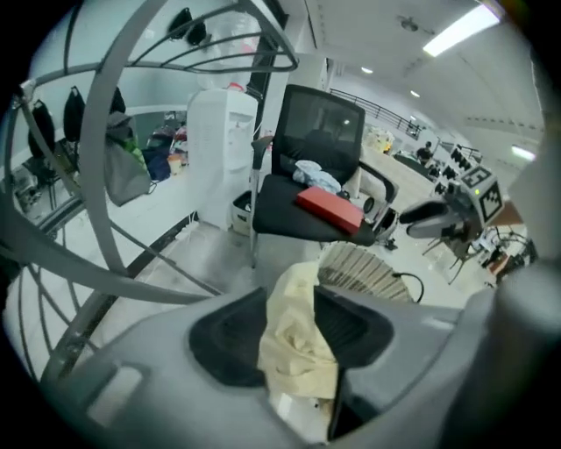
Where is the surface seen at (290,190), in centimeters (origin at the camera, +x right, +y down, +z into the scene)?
(1.4, -14.2, 58.9)

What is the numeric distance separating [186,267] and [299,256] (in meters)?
0.687

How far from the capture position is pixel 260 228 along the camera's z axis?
1.313 feet

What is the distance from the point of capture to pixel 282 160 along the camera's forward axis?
652 millimetres

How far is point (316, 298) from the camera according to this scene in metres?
0.091

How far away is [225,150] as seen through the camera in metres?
0.571

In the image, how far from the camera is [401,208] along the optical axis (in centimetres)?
79.8

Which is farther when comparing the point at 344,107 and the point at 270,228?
the point at 344,107

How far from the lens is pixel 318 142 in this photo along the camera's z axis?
622mm

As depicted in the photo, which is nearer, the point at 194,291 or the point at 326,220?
the point at 326,220

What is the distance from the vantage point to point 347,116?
0.586m

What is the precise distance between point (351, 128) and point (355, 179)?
29.2 cm

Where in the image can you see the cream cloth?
(298, 341)

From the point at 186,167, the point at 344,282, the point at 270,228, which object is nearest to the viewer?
the point at 270,228

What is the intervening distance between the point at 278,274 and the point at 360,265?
45.1cm

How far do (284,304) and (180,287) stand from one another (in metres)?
0.614

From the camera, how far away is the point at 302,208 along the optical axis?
0.494 m

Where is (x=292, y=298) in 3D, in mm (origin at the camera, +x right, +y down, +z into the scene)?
(10, 157, 249)
